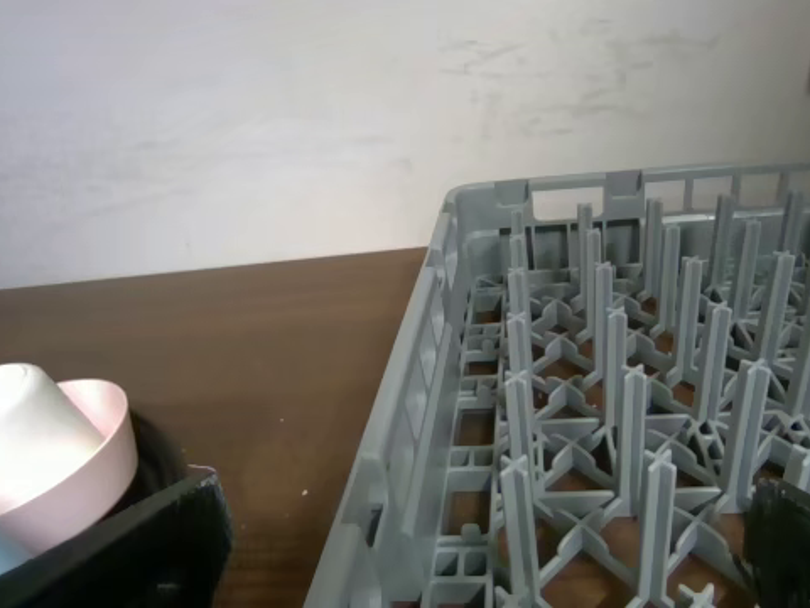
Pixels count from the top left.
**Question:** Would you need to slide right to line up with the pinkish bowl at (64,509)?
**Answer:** no

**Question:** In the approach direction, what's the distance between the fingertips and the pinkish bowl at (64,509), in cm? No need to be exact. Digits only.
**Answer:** 15

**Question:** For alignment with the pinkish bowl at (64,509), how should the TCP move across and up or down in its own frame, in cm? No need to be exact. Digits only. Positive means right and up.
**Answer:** -23, -15

